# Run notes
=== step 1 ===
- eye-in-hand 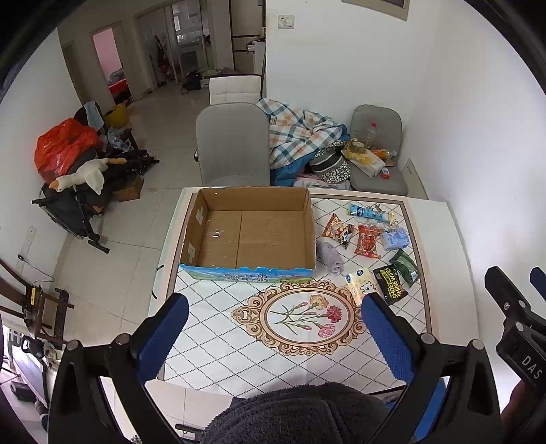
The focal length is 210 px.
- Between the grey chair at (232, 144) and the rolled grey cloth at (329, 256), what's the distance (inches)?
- roughly 29.9 in
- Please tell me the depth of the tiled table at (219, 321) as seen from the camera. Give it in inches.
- It's 20.4 in away.
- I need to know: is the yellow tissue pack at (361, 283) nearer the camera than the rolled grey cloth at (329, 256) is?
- yes
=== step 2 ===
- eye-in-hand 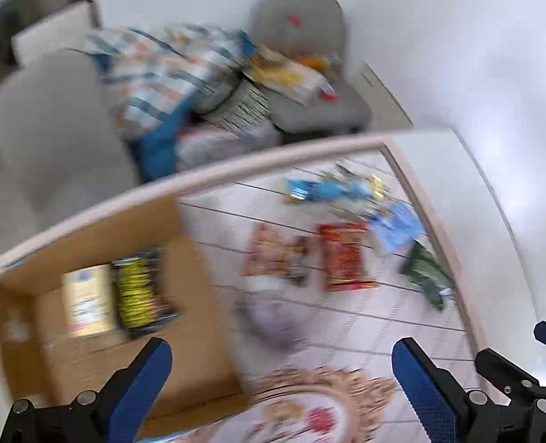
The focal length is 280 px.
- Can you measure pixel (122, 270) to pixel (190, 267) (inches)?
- Approximately 4.1 in.
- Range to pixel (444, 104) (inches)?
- Roughly 26.3 in from the viewpoint.
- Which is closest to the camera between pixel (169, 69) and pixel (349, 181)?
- I'd say pixel (349, 181).
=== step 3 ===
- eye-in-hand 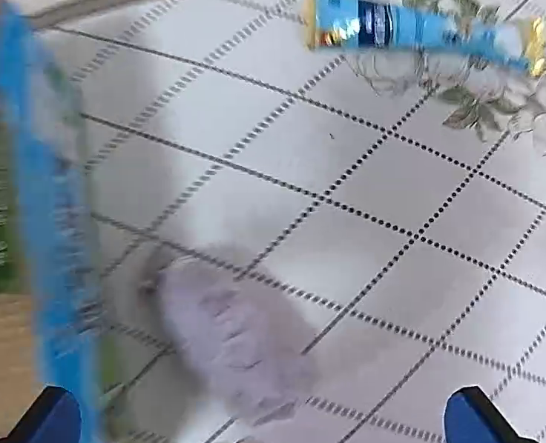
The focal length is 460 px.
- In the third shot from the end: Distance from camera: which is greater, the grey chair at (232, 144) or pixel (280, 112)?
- I think pixel (280, 112).
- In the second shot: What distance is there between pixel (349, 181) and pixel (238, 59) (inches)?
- 26.8 in or so.
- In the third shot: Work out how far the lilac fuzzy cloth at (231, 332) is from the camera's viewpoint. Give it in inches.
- The camera is 9.7 in from the lilac fuzzy cloth at (231, 332).
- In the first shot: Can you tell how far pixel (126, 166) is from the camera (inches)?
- About 60.5 in from the camera.
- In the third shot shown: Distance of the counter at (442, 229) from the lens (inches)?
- Maybe 10.4 in.
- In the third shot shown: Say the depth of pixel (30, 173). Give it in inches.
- Roughly 6.5 in.
